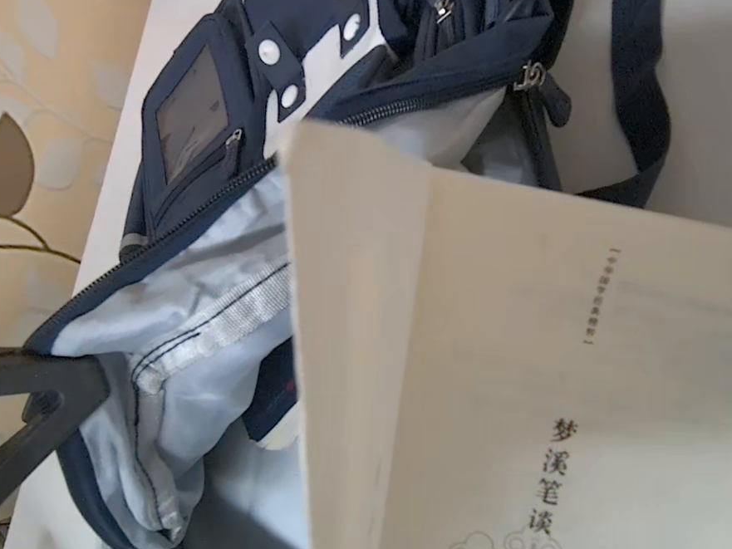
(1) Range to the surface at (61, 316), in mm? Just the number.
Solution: 191
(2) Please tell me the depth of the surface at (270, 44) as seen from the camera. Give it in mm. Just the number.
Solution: 380
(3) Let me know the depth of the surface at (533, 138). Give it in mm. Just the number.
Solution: 252
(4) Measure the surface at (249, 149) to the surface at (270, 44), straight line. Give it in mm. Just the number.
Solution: 66
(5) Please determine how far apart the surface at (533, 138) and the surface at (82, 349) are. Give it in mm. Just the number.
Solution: 201
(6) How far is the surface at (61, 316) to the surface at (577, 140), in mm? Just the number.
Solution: 247
